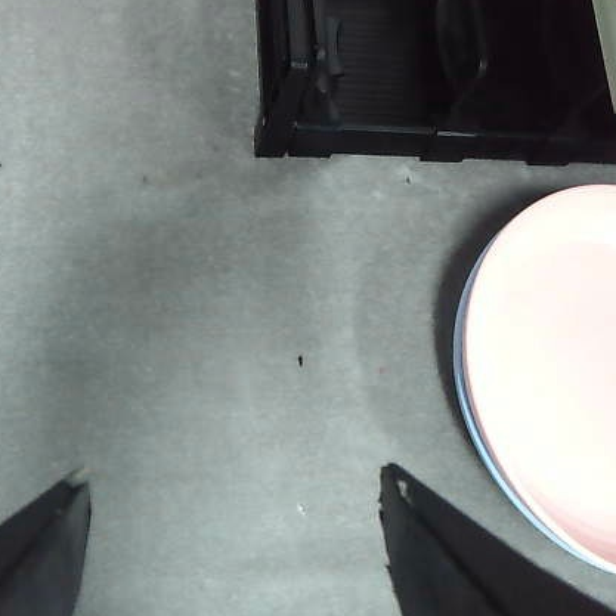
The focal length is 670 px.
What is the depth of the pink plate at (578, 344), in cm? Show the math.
Real span: about 18.7 cm
Edge pixels: (577, 188), (577, 553)
Apparent span = 553 - 188 = 365 px
Depth = focal length * real span / apparent span = 670 * 18.7 / 365 = 34.3 cm
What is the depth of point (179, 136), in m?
0.356
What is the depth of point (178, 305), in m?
0.333
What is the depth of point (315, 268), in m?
0.350
